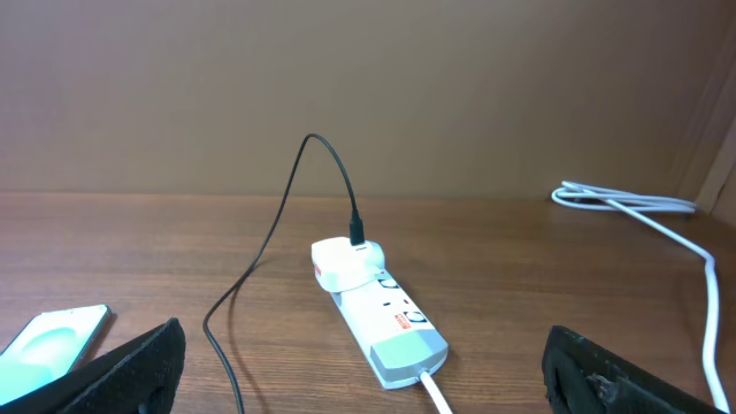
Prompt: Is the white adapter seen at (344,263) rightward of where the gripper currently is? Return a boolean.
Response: False

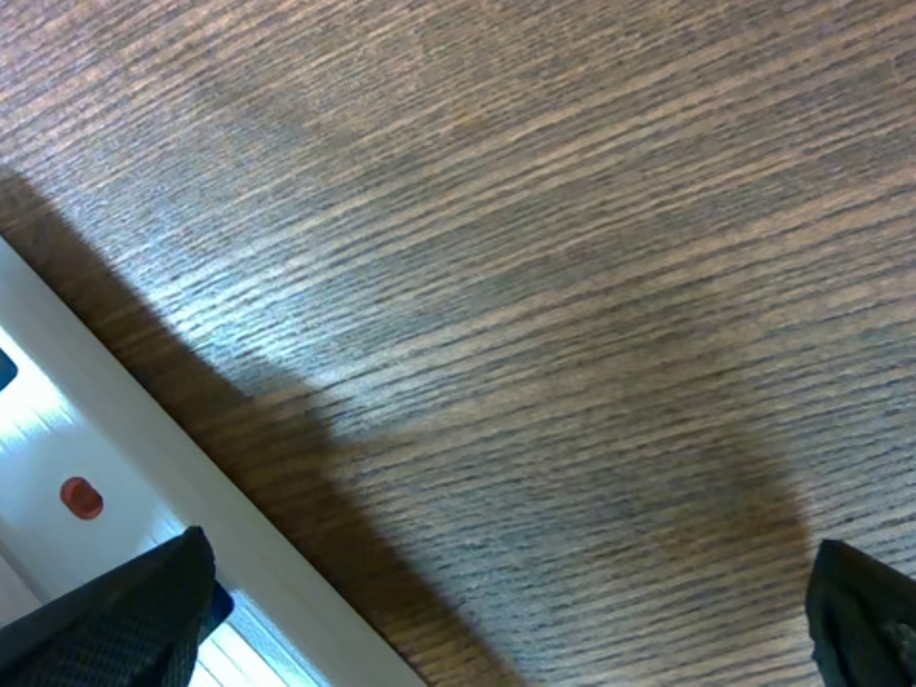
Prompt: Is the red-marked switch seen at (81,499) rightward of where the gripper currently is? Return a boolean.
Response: False

